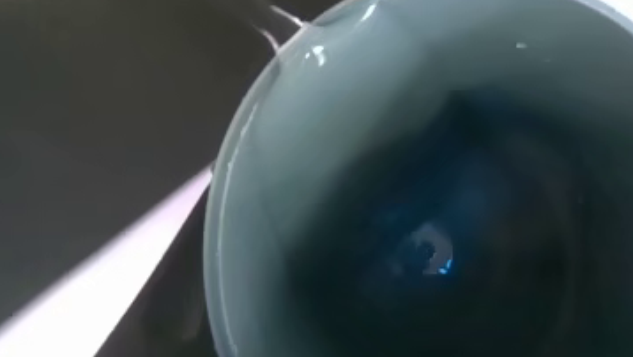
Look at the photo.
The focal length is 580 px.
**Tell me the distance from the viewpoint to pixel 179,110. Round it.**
0.36 metres

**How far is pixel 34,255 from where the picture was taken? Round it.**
0.35 metres

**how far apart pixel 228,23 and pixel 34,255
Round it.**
0.17 metres

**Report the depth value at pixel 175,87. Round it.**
0.35 metres

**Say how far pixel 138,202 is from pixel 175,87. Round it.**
0.08 metres

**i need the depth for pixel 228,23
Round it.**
0.34 metres

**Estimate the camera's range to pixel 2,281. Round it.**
0.35 metres

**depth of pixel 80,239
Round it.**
0.36 metres

